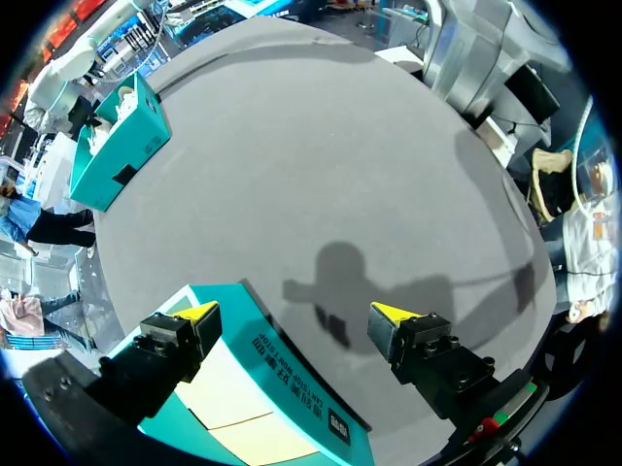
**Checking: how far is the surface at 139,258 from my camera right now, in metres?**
The depth is 0.334 metres.

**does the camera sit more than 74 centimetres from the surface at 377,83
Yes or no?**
no

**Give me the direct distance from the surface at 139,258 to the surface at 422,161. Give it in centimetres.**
Roughly 60.5 centimetres in a straight line.

